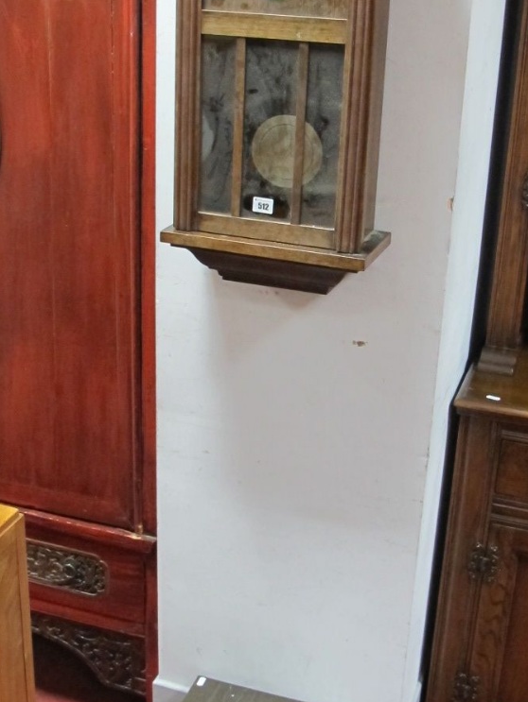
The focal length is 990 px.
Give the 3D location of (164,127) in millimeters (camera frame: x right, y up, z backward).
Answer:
(-162, 364, -1603)

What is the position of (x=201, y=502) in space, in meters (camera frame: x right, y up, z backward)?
(-0.12, -0.28, -1.84)

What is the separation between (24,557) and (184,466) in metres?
0.64

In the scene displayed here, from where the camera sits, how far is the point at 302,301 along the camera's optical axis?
1639 mm

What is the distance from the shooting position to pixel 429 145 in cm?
149

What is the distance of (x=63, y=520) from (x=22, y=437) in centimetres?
19

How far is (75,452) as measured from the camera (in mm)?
2001

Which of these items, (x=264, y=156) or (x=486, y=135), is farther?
(x=486, y=135)

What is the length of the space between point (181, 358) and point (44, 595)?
0.71 metres

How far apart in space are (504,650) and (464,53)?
114 cm

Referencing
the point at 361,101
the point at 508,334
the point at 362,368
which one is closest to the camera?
the point at 361,101

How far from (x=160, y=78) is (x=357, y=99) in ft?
1.24

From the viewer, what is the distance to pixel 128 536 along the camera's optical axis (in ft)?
6.54

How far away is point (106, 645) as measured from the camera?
2.10m

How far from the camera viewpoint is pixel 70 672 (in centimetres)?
231

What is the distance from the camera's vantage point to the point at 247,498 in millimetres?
1799

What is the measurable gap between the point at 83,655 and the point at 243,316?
2.95 feet

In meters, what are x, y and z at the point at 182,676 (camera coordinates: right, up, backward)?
(-0.16, -0.65, -1.98)

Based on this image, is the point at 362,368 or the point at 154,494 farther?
the point at 154,494

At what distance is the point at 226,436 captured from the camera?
1.77m

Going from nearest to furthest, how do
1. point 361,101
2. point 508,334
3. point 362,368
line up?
point 361,101 < point 362,368 < point 508,334

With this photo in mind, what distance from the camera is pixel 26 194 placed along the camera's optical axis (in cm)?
185

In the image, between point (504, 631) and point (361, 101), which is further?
point (504, 631)
